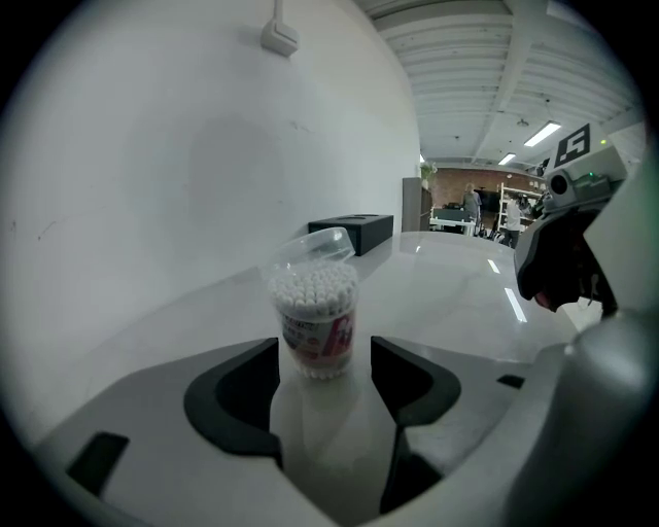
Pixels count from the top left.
pixel (379, 253) z-depth (millimetres) = 345
camera depth of pixel (469, 289) (millimetres) = 180
nearer the camera, pixel (186, 241) or pixel (351, 364) = pixel (351, 364)
